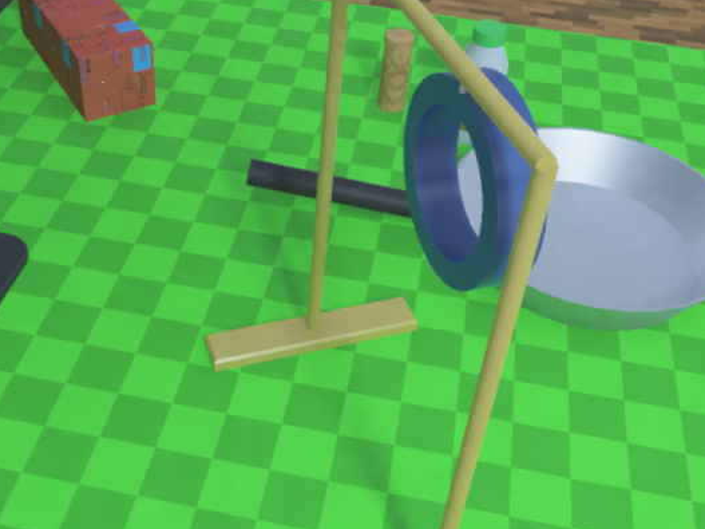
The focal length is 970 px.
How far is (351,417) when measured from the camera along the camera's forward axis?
688mm

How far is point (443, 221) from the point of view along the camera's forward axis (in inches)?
19.78

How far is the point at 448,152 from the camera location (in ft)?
1.655

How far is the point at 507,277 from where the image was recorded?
414mm

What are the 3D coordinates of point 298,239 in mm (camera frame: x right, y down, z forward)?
(-45, -22, 826)

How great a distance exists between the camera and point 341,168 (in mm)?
907

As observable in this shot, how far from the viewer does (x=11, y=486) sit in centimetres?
61.8

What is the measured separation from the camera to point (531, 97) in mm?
1027

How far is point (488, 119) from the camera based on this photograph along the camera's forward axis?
42.3 cm

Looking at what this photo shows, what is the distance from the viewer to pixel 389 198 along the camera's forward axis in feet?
2.608

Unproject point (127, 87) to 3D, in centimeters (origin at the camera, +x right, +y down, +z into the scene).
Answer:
(-21.8, -17.1, 93.0)

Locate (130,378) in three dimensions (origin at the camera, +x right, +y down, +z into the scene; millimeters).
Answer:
(-160, 82, 695)
